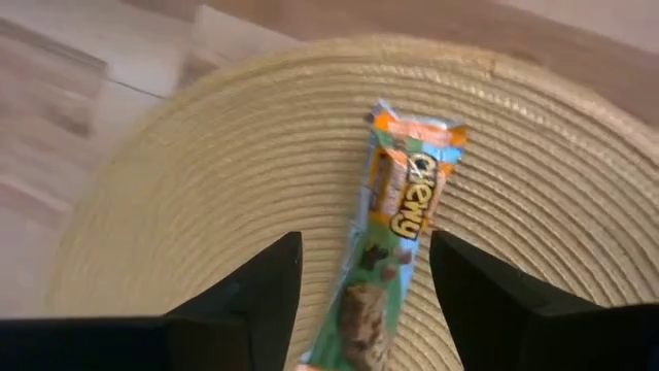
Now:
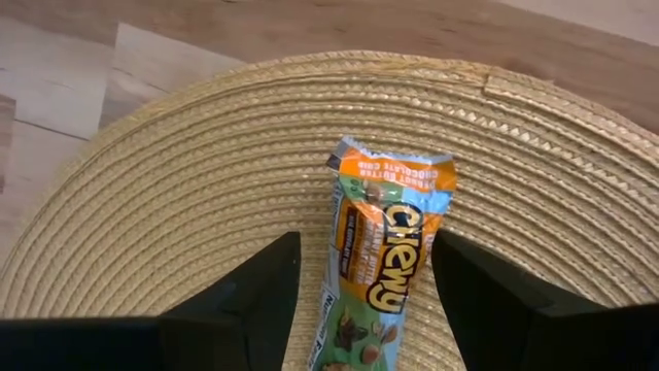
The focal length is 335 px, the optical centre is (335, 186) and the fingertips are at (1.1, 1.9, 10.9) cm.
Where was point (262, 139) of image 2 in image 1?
[311, 103]
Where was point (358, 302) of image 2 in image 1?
[383, 228]
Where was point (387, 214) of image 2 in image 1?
[410, 160]
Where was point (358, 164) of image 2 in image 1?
[389, 123]
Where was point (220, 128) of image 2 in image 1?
[277, 93]
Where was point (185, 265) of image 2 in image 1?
[236, 205]
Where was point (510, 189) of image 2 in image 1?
[508, 153]
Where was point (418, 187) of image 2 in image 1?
[435, 143]
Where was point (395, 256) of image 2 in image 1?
[414, 193]
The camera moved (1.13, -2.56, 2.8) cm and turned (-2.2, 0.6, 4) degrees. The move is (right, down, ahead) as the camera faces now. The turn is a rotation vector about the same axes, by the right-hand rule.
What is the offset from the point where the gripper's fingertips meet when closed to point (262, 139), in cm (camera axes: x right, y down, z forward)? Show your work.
Same point in image 1: (311, 103)
Lens distortion: small
Corrected for the turn = (311, 103) rotated by (2.2, -0.6, -4) degrees = (301, 91)
Disparity in y = 91 - 139 = -48 px
Pixels from centre = 91 - 186 = -95 px
Depth = (focal length * move down - pixels from centre * move ahead) / disparity = (335 * (-2.56) - (-95) * 2.8) / (-48) = (-857.6 - (-266)) / (-48) = -591.6 / (-48) = 12.3 cm
Right of the camera = (x - centre x) * depth / focal length = (262 - 335) * 12.3 / 335 = -2.7 cm
Down from the camera = (y - centre y) * depth / focal length = (139 - 186) * 12.3 / 335 = -1.7 cm
From the fingertips = (right, down, depth) - fingertips = (-2.7, -1.7, 12.3) - (1.1, 1.9, 10.9) = (-3.8, -3.6, 1.4) cm
Between the fingers? no
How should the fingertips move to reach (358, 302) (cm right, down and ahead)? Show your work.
Same point in image 1: (383, 228)
Lens distortion: small
Corrected for the turn = (383, 228) rotated by (2.2, -0.6, -4) degrees = (382, 212)
Disparity in y = 212 - 302 = -90 px
Pixels from centre = 212 - 186 = 26 px
Depth = (focal length * move down - pixels from centre * move ahead) / disparity = (335 * (-2.56) - 26 * 2.8) / (-90) = (-857.6 - 72.8) / (-90) = -930.4 / (-90) = 10.3 cm
Right of the camera = (x - centre x) * depth / focal length = (358 - 335) * 10.3 / 335 = 0.7 cm
Down from the camera = (y - centre y) * depth / focal length = (302 - 186) * 10.3 / 335 = 3.6 cm
From the fingertips = (right, down, depth) - fingertips = (0.7, 3.6, 10.3) - (1.1, 1.9, 10.9) = (-0.4, 1.7, -0.6) cm
Between the fingers? maybe
